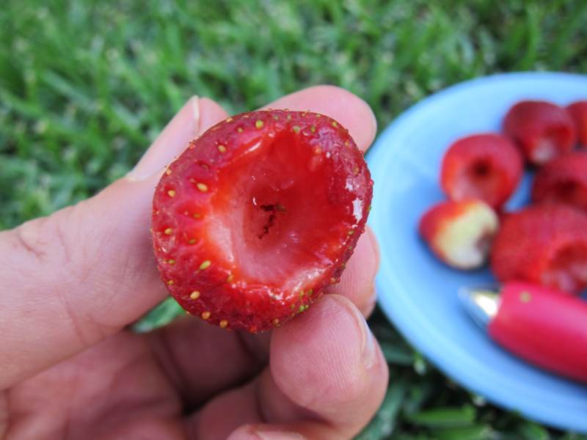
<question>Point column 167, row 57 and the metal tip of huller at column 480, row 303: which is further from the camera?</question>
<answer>point column 167, row 57</answer>
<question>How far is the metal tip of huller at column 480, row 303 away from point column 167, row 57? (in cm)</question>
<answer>14.5 centimeters</answer>
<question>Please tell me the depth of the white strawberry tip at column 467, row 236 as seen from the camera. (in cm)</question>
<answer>27.1 centimeters</answer>
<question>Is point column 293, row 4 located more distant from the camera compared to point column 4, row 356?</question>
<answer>yes</answer>
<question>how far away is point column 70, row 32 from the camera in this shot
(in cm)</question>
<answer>34.3 centimeters</answer>
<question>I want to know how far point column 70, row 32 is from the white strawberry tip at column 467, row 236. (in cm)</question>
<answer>17.2 centimeters</answer>
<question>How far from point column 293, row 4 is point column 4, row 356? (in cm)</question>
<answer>20.1 centimeters</answer>
